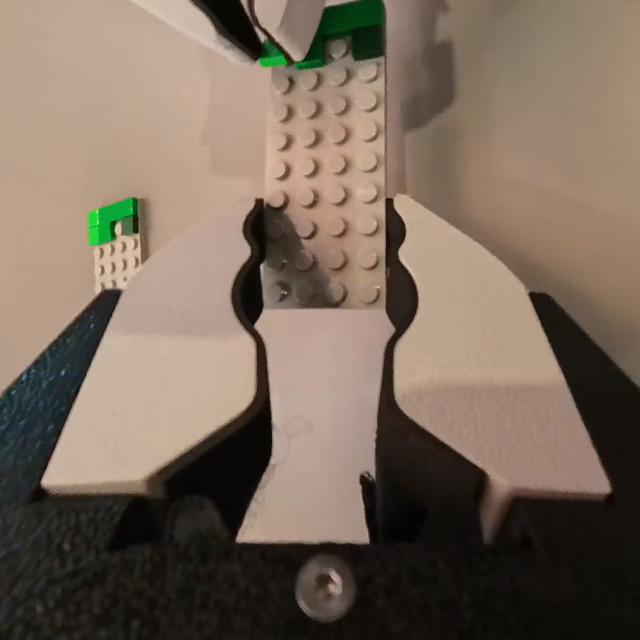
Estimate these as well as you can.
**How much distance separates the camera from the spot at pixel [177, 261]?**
About 101 mm.

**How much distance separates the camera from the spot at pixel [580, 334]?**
About 86 mm.

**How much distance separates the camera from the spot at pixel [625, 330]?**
About 125 mm.

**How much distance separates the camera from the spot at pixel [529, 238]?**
About 134 mm.

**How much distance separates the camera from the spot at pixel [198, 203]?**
About 199 mm.

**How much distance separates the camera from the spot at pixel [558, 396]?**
About 77 mm.

